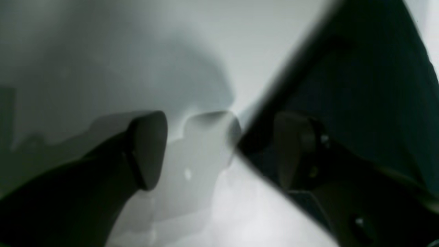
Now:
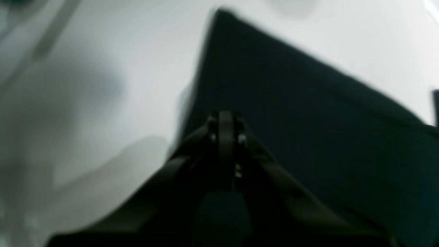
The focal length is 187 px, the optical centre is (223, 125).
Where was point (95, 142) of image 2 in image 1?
[199, 63]
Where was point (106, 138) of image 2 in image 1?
[212, 64]
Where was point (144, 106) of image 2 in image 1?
[262, 49]
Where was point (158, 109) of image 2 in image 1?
[273, 61]
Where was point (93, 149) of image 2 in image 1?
[194, 70]
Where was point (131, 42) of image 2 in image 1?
out of view
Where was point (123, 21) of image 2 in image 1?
out of view
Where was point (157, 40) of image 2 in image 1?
out of view
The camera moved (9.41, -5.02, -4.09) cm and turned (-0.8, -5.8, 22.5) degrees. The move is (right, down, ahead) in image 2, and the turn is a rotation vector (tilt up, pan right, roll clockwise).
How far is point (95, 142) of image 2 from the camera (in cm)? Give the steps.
Match in image 1: (199, 63)
Lens distortion: small
With the camera's turn undone = (199, 63) rotated by (0.8, 5.8, -22.5) degrees = (195, 71)
Disparity in x = 195 - 95 = 100 px
Pixels from centre = 195 - 223 = -28 px
Depth = (focal length · move right - pixels from centre · move ahead) / disparity = (187 · 9.41 - (-28) · (-4.09)) / 100 = (1759.67 - 114.52) / 100 = 1645.15 / 100 = 16.5 cm
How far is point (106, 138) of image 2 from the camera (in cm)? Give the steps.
Match in image 1: (212, 64)
Lens distortion: small
With the camera's turn undone = (212, 64) rotated by (0.8, 5.8, -22.5) degrees = (207, 67)
Disparity in x = 207 - 106 = 101 px
Pixels from centre = 207 - 223 = -16 px
Depth = (focal length · move right - pixels from centre · move ahead) / disparity = (187 · 9.41 - (-16) · (-4.09)) / 101 = (1759.67 - 65.44) / 101 = 1694.23 / 101 = 16.8 cm
